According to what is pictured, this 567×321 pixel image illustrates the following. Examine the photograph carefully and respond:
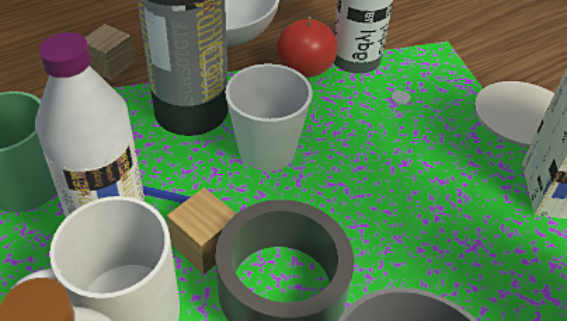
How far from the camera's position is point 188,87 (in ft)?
1.760

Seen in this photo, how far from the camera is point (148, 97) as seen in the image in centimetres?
61.7

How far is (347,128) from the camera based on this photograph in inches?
23.57

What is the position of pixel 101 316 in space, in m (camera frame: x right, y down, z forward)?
(-0.092, 0.079, 0.305)

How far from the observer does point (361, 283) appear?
0.486 meters

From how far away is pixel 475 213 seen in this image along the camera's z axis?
537mm

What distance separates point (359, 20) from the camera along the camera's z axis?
60.5 centimetres

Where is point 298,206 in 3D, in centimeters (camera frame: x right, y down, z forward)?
(1.0, 3.5, 47.1)

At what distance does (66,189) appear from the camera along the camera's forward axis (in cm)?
41.5

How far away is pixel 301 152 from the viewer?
57.5 cm

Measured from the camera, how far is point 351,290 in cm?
48.1

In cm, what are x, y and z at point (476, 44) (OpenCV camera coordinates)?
(21.2, -13.1, 69.8)
